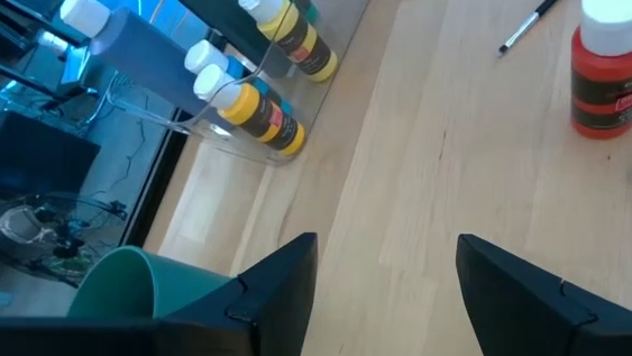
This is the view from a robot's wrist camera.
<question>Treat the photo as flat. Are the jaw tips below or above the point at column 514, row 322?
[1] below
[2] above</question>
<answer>[2]</answer>
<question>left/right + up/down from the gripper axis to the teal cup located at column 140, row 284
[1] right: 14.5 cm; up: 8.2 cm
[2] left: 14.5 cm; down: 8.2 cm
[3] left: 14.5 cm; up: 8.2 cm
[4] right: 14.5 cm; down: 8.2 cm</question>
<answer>[2]</answer>
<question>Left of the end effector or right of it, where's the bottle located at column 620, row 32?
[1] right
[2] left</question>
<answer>[1]</answer>
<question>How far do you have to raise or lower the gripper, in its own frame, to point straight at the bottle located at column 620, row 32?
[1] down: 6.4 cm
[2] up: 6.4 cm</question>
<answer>[2]</answer>
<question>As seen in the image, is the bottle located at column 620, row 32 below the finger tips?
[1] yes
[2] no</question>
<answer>[2]</answer>
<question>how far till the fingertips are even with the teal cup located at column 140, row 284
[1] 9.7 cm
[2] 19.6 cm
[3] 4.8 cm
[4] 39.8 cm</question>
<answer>[1]</answer>
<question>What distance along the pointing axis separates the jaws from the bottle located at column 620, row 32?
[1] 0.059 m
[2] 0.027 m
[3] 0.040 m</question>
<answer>[1]</answer>
